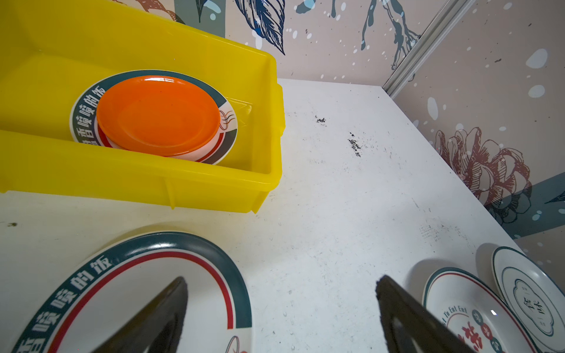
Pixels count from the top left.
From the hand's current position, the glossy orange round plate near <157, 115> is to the left.
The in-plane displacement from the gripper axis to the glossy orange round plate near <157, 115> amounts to 17 cm left and 3 cm up.
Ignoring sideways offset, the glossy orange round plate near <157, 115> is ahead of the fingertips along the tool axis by 23 cm.
